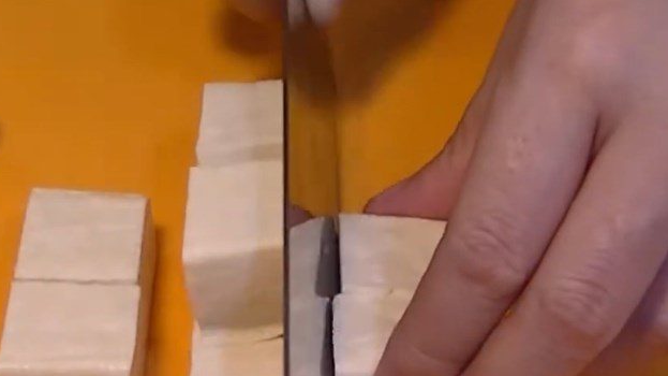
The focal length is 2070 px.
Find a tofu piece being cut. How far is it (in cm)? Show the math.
Location: (236, 248)
Edge pixels: (234, 167), (245, 336)
Span in the image = sqrt((245 - 234)^2 + (336 - 167)^2) = 169 px
Physical span ≈ 3.8 cm
Depth = focal length * physical span / span in the image = 2070 * 3.8 / 169 = 46.5 cm
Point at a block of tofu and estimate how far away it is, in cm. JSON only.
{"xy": [357, 373], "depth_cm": 44.7}
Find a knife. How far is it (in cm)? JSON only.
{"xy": [313, 352], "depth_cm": 43.8}
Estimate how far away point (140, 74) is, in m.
0.518
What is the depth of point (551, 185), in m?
0.412
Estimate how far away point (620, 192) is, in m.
0.408
